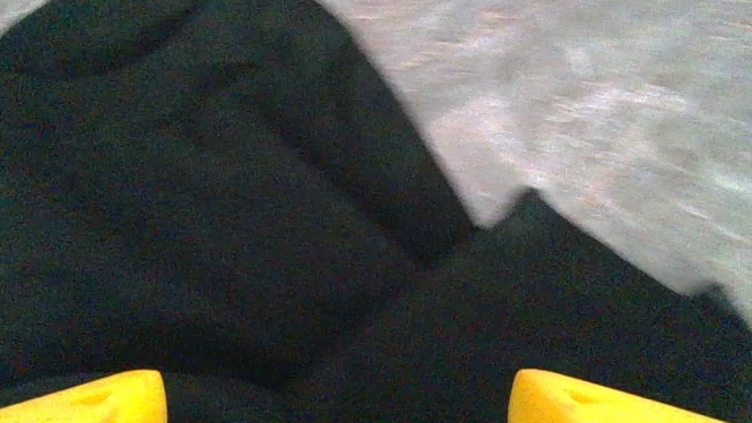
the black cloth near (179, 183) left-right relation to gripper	left
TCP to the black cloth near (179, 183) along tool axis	4.9 in
